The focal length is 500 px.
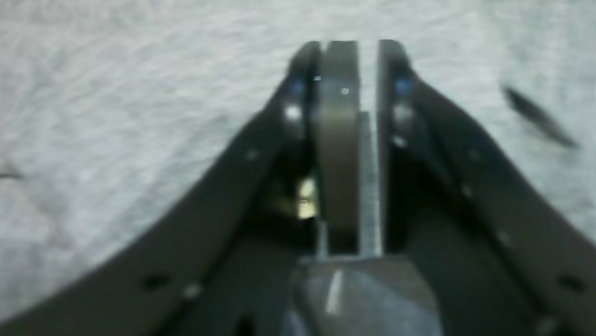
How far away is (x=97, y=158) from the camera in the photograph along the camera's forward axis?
179mm

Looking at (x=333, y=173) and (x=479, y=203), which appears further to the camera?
(x=333, y=173)

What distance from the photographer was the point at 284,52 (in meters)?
0.170

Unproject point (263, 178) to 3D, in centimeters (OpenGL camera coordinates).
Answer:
(-0.5, -0.1, -8.2)

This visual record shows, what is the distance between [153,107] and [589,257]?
14.7 centimetres

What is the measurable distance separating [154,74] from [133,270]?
123 millimetres

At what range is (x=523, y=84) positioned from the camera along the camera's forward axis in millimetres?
162

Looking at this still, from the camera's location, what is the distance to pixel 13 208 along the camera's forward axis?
18.8 centimetres

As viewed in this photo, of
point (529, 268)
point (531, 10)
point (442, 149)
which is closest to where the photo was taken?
point (529, 268)

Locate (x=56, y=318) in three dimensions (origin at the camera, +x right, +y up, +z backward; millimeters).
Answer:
(-24, -15, -59)

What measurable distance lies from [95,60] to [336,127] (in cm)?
11.9

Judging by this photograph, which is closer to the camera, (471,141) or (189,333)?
(189,333)

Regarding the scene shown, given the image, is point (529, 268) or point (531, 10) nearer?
point (529, 268)

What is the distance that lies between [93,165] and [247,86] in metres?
0.056

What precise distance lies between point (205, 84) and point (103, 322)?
12.4cm

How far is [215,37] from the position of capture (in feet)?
0.578

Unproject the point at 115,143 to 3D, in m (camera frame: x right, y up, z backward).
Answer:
(-0.058, 0.009, -0.178)

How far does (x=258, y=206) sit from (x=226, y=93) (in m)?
0.101

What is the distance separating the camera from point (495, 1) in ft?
0.572

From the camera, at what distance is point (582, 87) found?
6.63 inches

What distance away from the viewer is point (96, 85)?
0.181m

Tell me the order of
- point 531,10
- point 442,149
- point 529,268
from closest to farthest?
point 529,268 → point 442,149 → point 531,10

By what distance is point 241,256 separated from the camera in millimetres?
72
